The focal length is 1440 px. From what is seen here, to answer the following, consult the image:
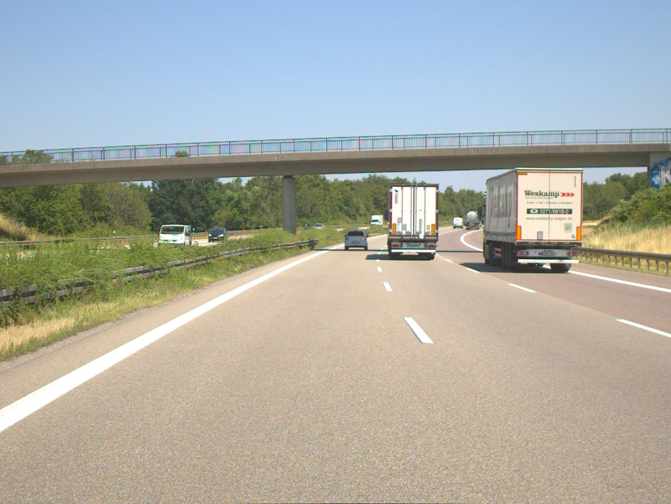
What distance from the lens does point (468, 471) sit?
9.05 meters

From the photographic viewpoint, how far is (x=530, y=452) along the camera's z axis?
9.97 meters

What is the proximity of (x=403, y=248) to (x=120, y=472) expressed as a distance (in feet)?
216

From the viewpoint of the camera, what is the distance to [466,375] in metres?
15.2

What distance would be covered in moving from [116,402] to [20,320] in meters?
9.71

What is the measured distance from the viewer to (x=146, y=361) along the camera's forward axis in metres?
16.6

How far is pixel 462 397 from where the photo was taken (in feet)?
43.1

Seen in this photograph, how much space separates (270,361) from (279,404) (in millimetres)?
4070

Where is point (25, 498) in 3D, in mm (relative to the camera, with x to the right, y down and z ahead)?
(-1776, 1403, 8264)

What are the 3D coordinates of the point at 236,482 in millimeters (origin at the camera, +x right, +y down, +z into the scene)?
(-602, 1391, 8737)

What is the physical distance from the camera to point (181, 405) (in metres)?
12.4

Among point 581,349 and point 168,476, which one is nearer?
point 168,476

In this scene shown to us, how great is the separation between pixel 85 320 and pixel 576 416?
1256cm

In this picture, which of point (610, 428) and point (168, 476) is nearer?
point (168, 476)

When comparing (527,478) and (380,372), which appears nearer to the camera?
(527,478)

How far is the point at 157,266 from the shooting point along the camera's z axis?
1465 inches

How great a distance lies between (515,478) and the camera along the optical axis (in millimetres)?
8899

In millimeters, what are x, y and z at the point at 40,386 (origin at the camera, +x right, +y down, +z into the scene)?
(-2859, 1287, 13929)

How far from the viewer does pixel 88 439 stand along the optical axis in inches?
409

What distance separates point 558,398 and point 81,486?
583cm

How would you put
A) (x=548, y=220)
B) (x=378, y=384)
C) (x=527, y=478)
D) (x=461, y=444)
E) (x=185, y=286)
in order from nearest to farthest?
(x=527, y=478) → (x=461, y=444) → (x=378, y=384) → (x=185, y=286) → (x=548, y=220)

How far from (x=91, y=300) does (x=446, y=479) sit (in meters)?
17.4

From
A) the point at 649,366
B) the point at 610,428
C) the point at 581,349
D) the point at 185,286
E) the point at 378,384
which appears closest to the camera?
the point at 610,428
